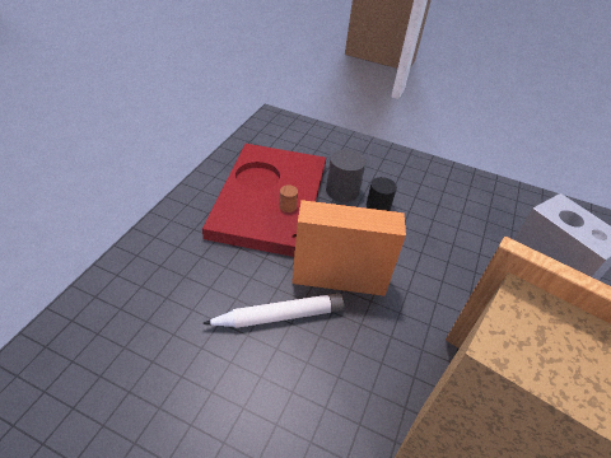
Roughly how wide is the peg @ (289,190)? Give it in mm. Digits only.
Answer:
18
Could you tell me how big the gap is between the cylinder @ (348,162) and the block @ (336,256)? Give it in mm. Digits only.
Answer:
97
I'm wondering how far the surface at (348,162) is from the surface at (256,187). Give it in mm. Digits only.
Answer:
107
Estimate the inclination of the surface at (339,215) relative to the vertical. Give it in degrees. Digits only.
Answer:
90
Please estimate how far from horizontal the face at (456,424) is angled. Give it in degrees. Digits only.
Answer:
90
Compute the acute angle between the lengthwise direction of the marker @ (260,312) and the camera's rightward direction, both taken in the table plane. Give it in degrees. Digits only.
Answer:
14
